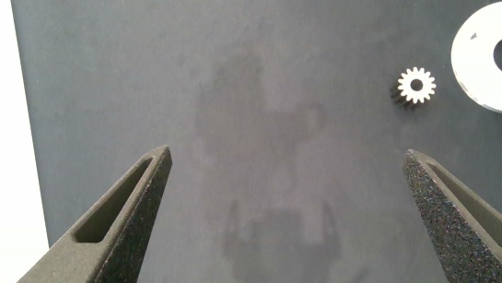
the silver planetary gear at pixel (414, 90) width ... 38 mm.
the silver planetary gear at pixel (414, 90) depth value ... 336 mm.
